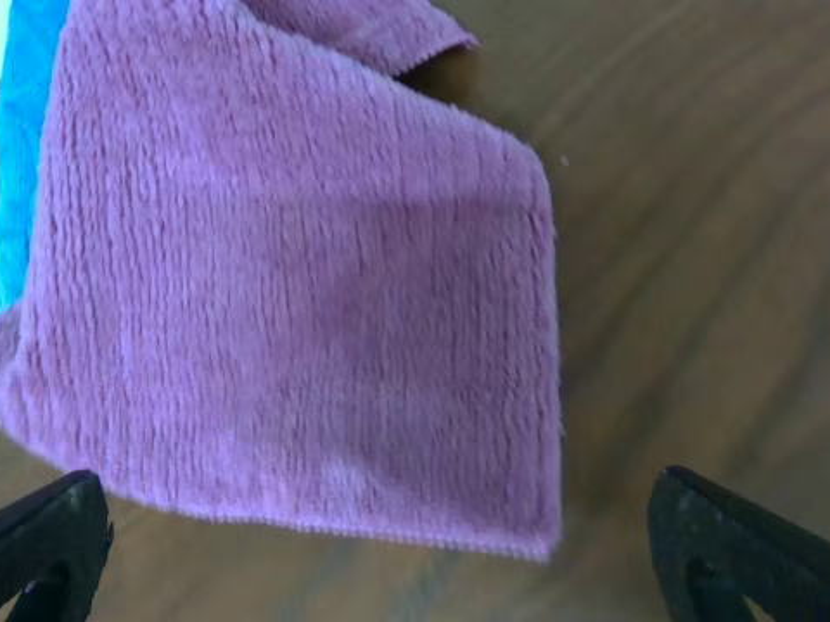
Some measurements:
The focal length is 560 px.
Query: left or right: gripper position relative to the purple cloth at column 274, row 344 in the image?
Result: Right
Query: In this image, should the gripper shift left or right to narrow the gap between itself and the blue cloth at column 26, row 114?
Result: Left
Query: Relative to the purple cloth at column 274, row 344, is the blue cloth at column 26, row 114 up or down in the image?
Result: Up
